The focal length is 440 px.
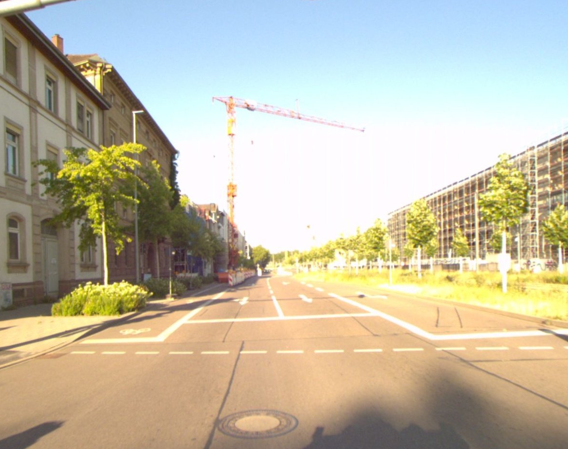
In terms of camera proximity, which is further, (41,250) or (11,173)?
(41,250)

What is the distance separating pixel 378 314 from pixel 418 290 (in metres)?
7.66

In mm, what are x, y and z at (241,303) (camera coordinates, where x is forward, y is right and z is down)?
(19820, -2030, 3703)

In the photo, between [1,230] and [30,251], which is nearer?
[1,230]

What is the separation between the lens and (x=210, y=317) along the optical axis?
14524mm

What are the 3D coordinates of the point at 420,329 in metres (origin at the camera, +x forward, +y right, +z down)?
(10.63, 3.29, 2.60)

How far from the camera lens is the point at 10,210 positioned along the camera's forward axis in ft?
57.1

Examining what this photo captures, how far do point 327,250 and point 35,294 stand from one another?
51760 millimetres

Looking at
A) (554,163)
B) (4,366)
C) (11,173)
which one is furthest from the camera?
(554,163)

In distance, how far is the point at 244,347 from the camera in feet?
30.0

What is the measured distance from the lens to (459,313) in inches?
530

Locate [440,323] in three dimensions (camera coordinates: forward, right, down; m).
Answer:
(11.40, 4.03, 2.64)

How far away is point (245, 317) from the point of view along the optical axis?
46.7 ft

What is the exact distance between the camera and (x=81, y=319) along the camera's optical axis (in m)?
13.7

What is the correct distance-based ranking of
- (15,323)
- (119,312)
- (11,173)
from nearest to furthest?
(15,323)
(119,312)
(11,173)

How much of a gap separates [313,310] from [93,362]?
8.83 m

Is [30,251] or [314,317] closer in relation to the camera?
[314,317]

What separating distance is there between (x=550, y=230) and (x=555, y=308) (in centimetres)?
3110

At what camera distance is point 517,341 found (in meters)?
8.82

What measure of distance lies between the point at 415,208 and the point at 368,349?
68.8 ft

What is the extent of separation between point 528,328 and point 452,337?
2180 mm

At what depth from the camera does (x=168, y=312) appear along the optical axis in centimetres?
1685

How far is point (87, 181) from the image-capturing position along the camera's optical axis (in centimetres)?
1623
